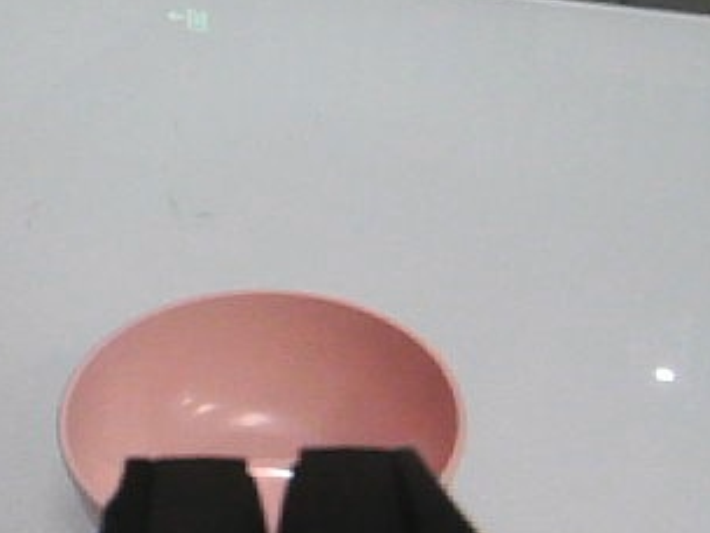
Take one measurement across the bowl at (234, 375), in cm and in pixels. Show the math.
True size: about 13.2 cm
Edge pixels: (61, 411), (461, 411)
Size in pixels = 461 - 61 = 400 px
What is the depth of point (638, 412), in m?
0.47
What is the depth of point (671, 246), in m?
0.57
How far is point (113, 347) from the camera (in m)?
0.41
